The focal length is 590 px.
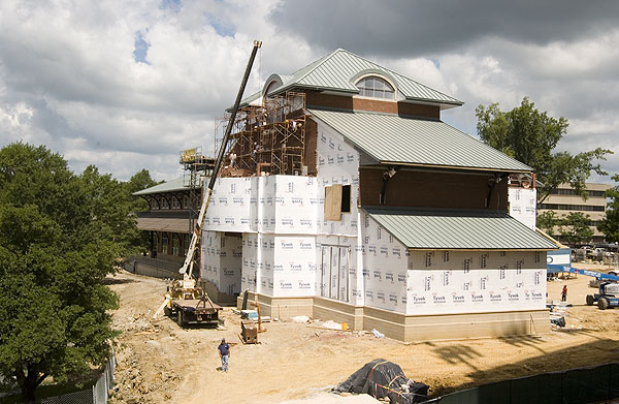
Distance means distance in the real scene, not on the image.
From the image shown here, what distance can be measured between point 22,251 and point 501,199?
27.5 meters

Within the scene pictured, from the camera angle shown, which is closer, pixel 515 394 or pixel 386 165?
pixel 515 394

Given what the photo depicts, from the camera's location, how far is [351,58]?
43.4 m

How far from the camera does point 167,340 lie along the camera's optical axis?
103ft

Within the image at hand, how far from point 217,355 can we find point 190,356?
1.27m

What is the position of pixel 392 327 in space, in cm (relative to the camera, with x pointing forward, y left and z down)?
(3008, -426, 640)

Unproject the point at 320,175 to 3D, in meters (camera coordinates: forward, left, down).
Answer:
(37.06, -0.68, -1.69)

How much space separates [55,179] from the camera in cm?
4909

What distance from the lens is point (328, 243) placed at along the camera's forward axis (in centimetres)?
3594

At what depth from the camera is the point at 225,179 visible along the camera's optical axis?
40594 mm

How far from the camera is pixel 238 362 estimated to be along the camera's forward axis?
26875 mm

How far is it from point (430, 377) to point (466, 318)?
8.09m

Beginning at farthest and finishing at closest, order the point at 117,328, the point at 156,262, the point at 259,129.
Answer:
the point at 156,262 → the point at 259,129 → the point at 117,328

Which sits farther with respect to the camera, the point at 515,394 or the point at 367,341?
the point at 367,341

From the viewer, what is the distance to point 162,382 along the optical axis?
958 inches

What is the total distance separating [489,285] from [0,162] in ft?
160

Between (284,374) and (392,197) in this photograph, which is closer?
(284,374)

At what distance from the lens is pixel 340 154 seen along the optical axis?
115 ft

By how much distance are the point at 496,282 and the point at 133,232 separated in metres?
39.0

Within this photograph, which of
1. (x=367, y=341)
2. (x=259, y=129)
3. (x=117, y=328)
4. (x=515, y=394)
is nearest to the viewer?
(x=515, y=394)

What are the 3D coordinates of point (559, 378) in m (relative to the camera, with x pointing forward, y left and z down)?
(19.00, -8.10, 5.71)

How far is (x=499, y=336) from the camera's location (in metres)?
31.4

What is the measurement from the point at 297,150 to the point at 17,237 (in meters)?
20.3
